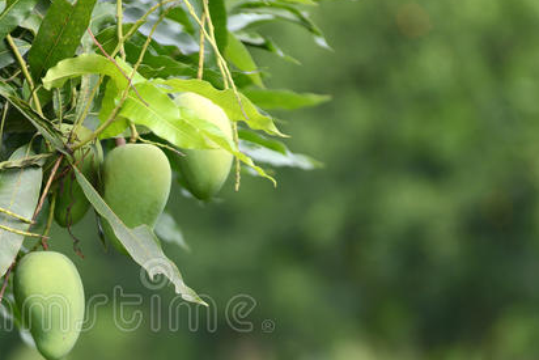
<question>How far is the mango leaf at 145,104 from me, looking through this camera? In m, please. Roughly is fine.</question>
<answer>1.4m</answer>
